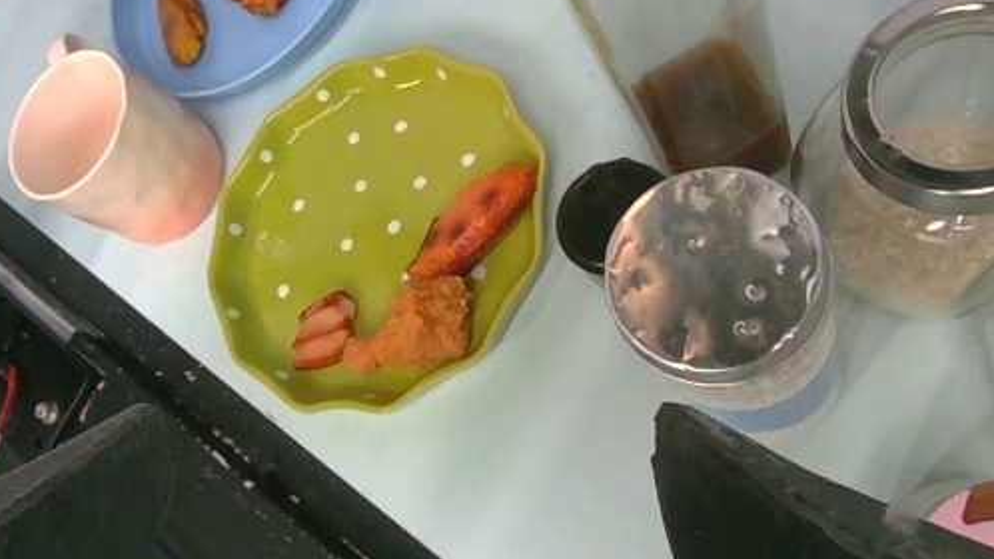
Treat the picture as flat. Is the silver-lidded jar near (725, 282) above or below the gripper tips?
above
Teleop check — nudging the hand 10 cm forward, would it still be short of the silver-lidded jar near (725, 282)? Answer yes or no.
no
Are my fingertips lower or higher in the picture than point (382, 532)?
higher
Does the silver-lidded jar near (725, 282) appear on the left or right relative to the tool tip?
right
